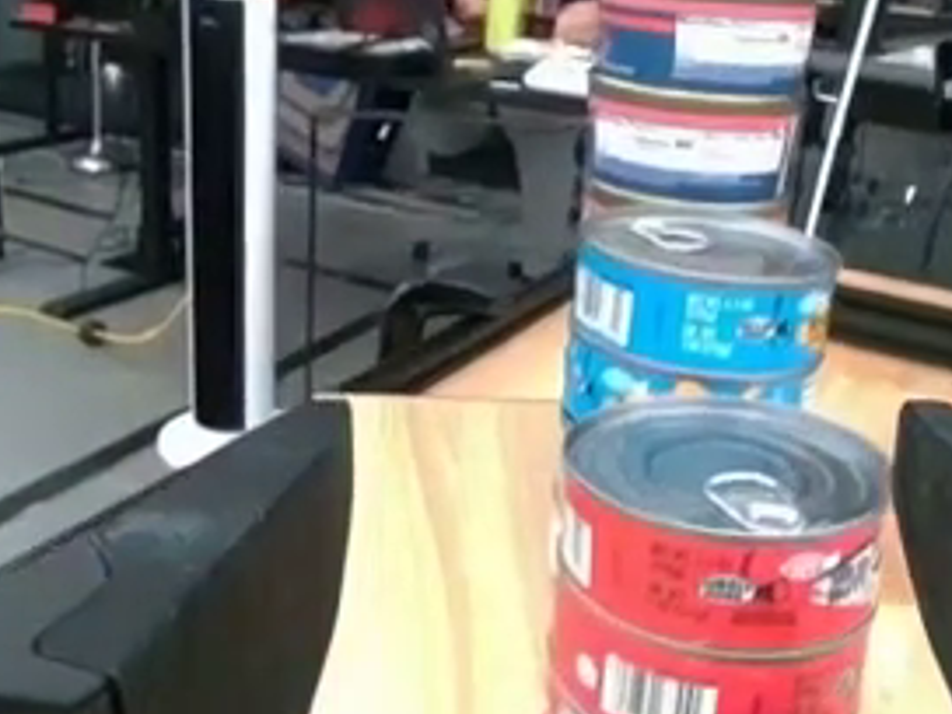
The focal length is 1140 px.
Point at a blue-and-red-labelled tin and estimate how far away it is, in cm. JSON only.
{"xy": [705, 26], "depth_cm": 40.9}
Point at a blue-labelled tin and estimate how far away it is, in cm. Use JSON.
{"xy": [705, 288], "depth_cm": 34.3}
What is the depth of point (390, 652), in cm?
35.8
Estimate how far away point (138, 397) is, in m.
2.44
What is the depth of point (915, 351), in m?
0.76
